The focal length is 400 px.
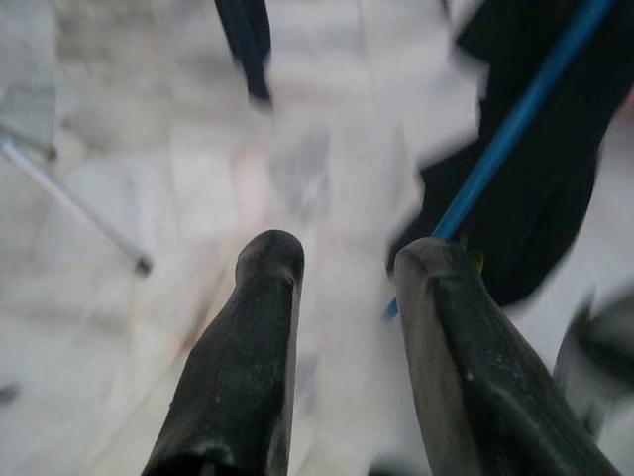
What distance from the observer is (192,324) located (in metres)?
0.807

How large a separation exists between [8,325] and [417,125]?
1030 millimetres

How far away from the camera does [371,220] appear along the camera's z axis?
0.884m

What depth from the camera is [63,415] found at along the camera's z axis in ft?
2.513

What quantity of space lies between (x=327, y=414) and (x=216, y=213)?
491 mm

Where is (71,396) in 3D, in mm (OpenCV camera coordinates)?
(-493, 300, 776)

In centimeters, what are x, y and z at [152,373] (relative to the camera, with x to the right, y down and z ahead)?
(-33.2, 25.5, 77.6)

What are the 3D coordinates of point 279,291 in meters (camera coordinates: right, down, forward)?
(-0.007, 0.008, 0.070)

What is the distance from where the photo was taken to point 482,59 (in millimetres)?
276

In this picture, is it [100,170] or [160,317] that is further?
[100,170]

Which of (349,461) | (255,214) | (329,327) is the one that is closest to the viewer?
(349,461)

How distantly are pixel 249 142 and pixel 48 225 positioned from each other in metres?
0.509

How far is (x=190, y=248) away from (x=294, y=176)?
29.1 centimetres

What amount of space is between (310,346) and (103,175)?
66.5cm

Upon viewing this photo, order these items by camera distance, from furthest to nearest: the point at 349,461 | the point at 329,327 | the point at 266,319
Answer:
1. the point at 329,327
2. the point at 349,461
3. the point at 266,319

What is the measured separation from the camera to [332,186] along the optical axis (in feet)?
3.021

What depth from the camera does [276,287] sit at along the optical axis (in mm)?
71

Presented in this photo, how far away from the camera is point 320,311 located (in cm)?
80.4

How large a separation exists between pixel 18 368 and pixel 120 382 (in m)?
0.226

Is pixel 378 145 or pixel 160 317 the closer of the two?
pixel 160 317

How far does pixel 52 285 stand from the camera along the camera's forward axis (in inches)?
33.68

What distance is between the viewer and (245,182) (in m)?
0.935

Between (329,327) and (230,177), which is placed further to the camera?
(230,177)
